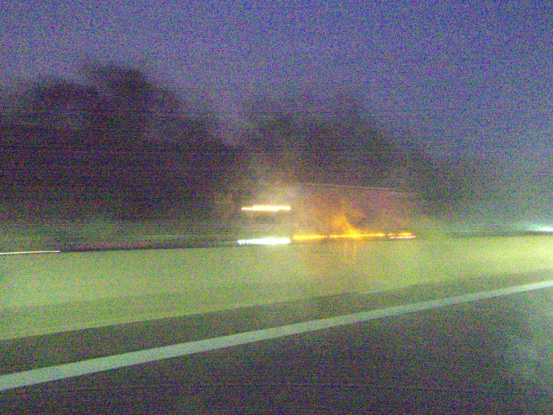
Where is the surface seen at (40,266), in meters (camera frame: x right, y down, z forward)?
(-2.92, 0.70, 4.08)

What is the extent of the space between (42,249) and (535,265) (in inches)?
460

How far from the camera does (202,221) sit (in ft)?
97.2

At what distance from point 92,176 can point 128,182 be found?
308 cm

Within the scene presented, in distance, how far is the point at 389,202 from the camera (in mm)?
24868

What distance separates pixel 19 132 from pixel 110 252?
3811 centimetres

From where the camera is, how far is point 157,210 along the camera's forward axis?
29825mm

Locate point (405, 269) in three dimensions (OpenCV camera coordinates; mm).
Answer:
(2725, 1262, 7345)

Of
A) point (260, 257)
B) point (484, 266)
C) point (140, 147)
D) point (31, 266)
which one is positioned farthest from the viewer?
point (140, 147)

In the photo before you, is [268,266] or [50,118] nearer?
[268,266]

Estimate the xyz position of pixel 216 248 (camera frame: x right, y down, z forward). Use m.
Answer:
(-0.95, 0.62, 5.31)

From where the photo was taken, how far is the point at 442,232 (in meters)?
8.59

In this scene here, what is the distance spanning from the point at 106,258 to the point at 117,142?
90.1 feet

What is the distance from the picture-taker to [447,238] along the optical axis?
829 centimetres

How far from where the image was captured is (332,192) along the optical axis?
2205 cm

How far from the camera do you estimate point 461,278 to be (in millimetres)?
7884

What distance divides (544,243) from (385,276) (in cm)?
691

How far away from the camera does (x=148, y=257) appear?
15.7ft

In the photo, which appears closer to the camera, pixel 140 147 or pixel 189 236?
pixel 189 236

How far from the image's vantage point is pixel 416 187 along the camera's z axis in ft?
87.2

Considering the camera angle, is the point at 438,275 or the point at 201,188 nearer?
the point at 438,275

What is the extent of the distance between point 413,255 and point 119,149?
2747 centimetres

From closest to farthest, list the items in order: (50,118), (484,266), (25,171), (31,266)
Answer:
(31,266) < (484,266) < (50,118) < (25,171)
